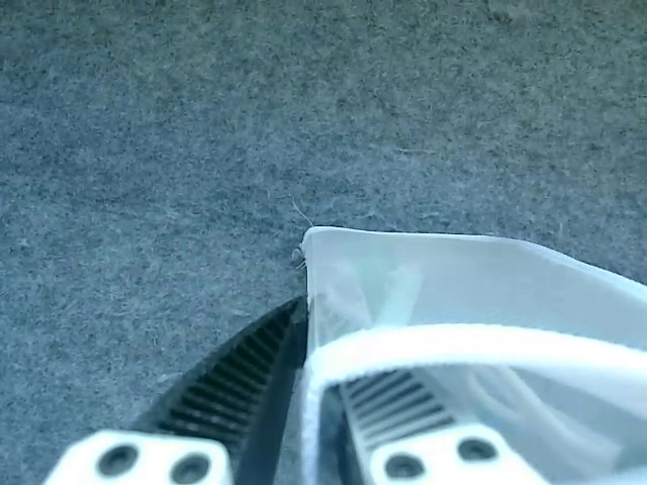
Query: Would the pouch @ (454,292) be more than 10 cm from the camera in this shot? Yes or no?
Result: Yes
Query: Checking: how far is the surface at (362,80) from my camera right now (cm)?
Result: Around 24.3 cm
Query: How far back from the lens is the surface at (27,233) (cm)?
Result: Around 23.6 cm
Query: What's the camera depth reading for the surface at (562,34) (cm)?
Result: Around 24.8 cm
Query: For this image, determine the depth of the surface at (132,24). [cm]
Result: Around 23.8 cm
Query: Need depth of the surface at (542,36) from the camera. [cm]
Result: Around 24.8 cm
